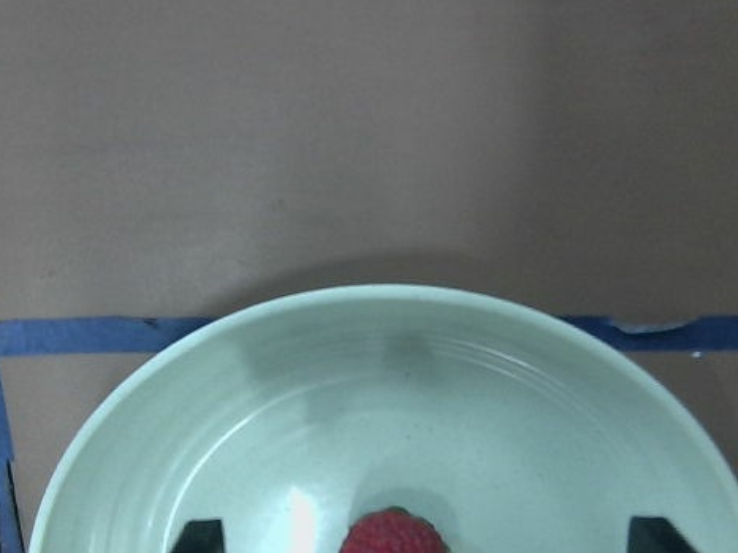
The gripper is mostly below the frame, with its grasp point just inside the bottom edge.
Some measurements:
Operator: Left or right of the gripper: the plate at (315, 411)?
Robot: left
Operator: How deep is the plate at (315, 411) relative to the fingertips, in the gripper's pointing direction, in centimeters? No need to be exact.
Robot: 4
